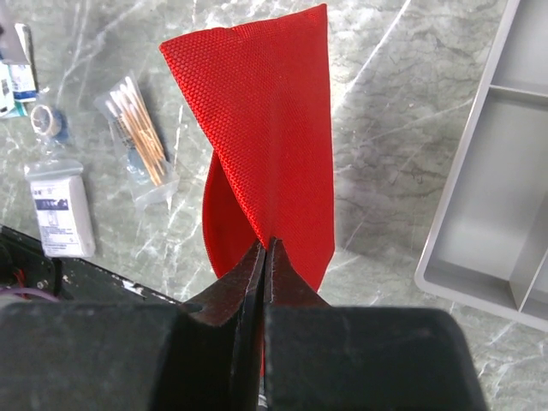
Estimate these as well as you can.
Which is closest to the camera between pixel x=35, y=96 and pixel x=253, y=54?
pixel x=253, y=54
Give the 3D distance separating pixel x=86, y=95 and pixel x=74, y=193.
around 0.111 metres
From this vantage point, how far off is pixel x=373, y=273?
around 0.297 metres
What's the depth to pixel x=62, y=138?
around 0.399 metres
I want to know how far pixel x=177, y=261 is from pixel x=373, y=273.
around 0.209 metres
